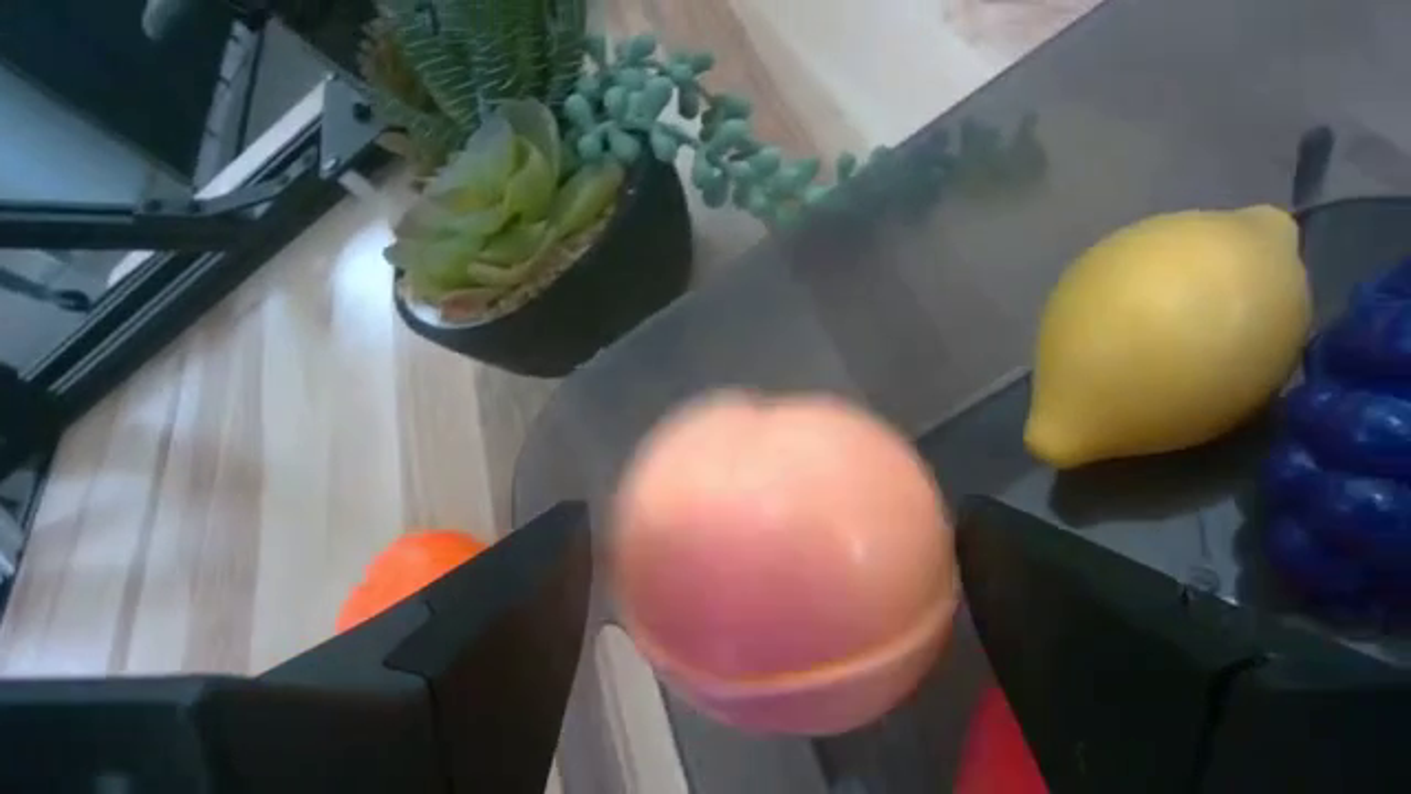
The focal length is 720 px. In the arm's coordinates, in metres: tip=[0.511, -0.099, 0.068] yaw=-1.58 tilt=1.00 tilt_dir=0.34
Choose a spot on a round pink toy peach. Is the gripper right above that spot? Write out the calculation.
Round pink toy peach: pixel (785, 550)
Going straight down, the gripper lands at: (779, 523)
Gap right in the image ~ 0.008 m
Gap up in the image ~ -0.012 m
Image right, in the arm's axes = (cos(yaw), sin(yaw)) = (cos(-1.58), sin(-1.58)) = (-0.009, -1.000)
Image up, in the arm's axes = (-sin(yaw), cos(yaw)) = (1.000, -0.009)
Move = gap right * image right + gap up * image up = 0.008 * (-0.009, -1.000) + (-0.012) * (1.000, -0.009) = (-0.012, -0.008) m
Target = tip + move = (0.511, -0.099) + (-0.012, -0.008) = (0.499, -0.107) m
Distance to move = sqrt((-0.012)**2 + (-0.008)**2) = 0.014 m
Lined up (within 0.02 m)? 0.014 < 0.02, so yes
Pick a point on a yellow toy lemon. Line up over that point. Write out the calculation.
Yellow toy lemon: pixel (1165, 331)
Going straight down, the gripper lands at: (779, 523)
Gap right in the image ~ 0.064 m
Gap up in the image ~ 0.036 m
Image right, in the arm's axes = (cos(yaw), sin(yaw)) = (cos(-1.58), sin(-1.58)) = (-0.009, -1.000)
Image up, in the arm's axes = (-sin(yaw), cos(yaw)) = (1.000, -0.009)
Move = gap right * image right + gap up * image up = 0.064 * (-0.009, -1.000) + 0.036 * (1.000, -0.009) = (0.035, -0.064) m
Target = tip + move = (0.511, -0.099) + (0.035, -0.064) = (0.546, -0.163) m
Distance to move = sqrt(0.035**2 + (-0.064)**2) = 0.073 m
Lined up before moving (within 0.02 m)? 0.073 >= 0.02, so no
